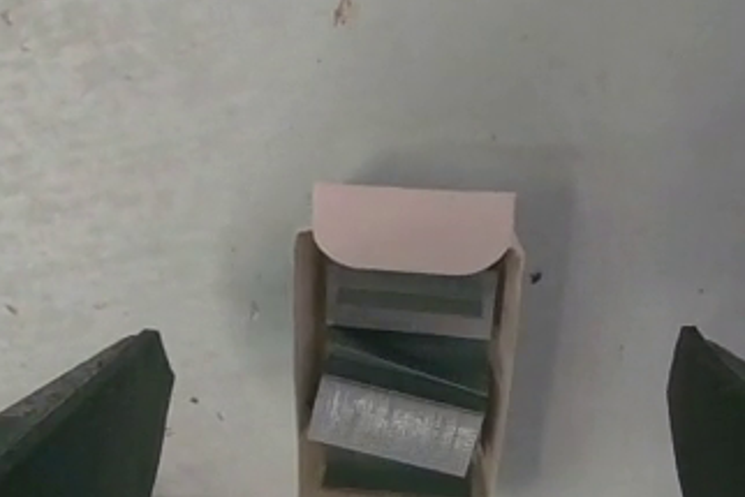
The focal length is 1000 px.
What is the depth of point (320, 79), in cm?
14.8
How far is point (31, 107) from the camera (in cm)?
15.3
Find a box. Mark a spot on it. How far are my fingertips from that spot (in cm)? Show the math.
Where the fingertips would meet: at (414, 356), depth: about 14.9 cm
Box: at (440, 232), depth: about 13.9 cm
Ahead = object depth - fingertip depth = 13.9 - 14.9 = -1.0 cm
Right of the fingertips: about 0.4 cm
Down from the fingertips: about -1.8 cm
Distance = sqrt(ahead^2 + right^2 + down^2) = sqrt((-1.0)^2 + 0.4^2 + (-1.8)^2) = 2.1 cm
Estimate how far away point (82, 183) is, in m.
0.158
